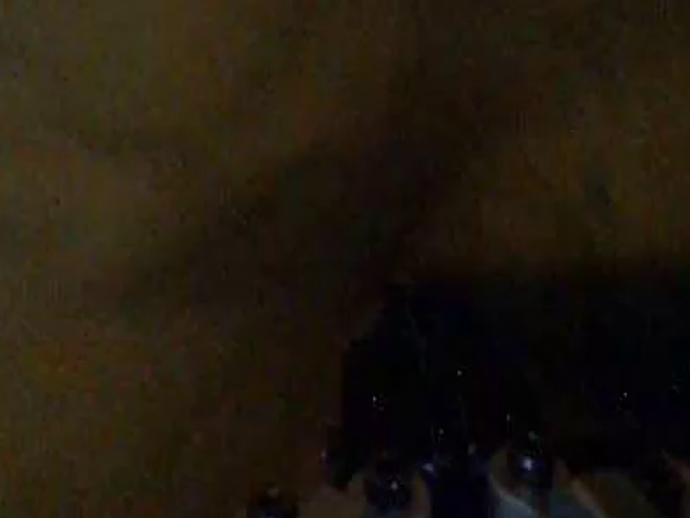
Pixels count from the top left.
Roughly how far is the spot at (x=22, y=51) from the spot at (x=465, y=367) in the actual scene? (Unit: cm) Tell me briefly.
Roughly 12.4 centimetres.
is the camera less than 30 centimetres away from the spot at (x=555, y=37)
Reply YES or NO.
YES
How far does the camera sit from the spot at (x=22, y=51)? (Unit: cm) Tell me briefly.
The depth is 14.7 centimetres.
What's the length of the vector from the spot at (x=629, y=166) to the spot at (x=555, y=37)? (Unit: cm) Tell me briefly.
That's roughly 3.3 centimetres.
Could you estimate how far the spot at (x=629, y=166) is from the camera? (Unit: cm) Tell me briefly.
It's about 15.2 centimetres away.
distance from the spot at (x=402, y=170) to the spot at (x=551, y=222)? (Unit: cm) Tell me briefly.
The distance is about 4.2 centimetres.
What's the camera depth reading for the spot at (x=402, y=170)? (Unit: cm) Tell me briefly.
Depth: 15.4 centimetres.
